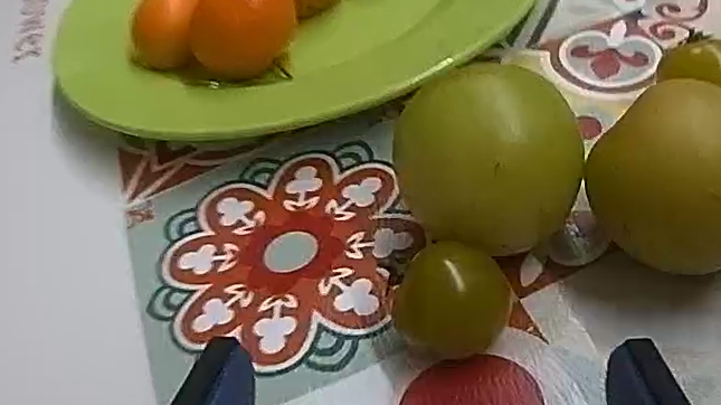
**Distance from camera: which is greater, the big green fruit at (x=490, y=153) or the green plate?**
the green plate

**How wide is the big green fruit at (x=490, y=153), so I know how far to open the claw? In inches, please. A rough figure will do.**
2 inches

